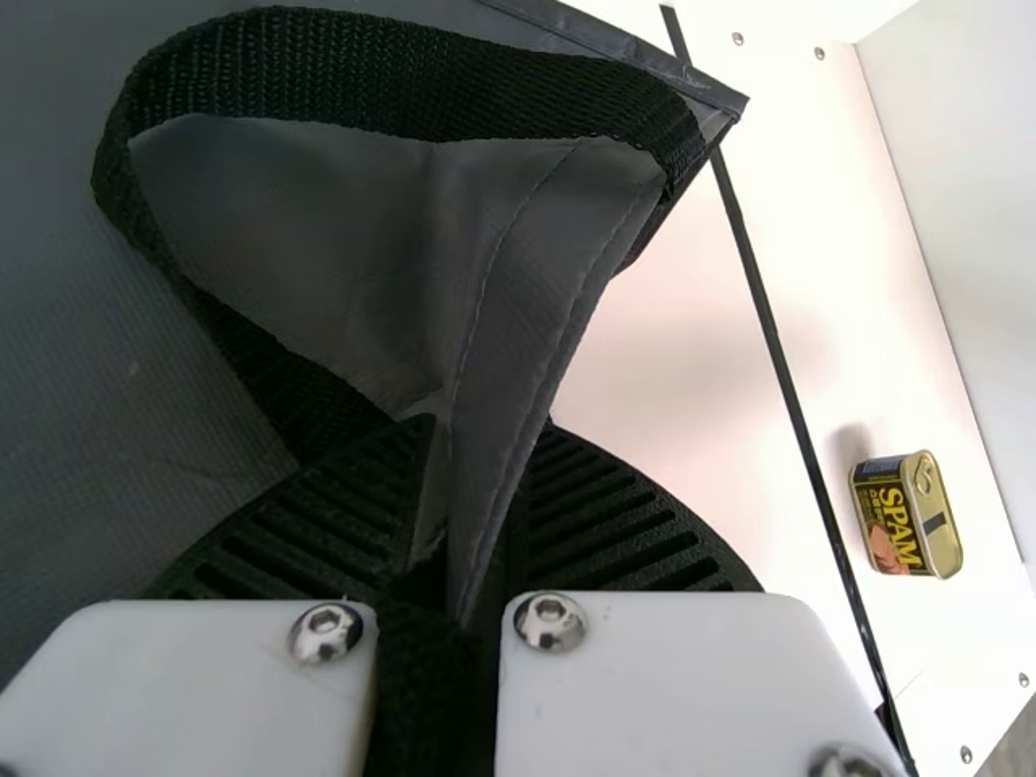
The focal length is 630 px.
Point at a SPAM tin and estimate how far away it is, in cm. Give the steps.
Pixel: (904, 513)
Opposite edges: (889, 456), (921, 575)
Size in pixels = √((921 - 889)² + (575 - 456)²) = 123 px
Physical size ≈ 9.4 cm
Distance = focal length × physical size / size in pixels = 630 × 9.4 / 123 = 48.1 cm
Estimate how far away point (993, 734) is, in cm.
55.6
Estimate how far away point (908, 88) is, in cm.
65.8
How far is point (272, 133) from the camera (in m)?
0.230
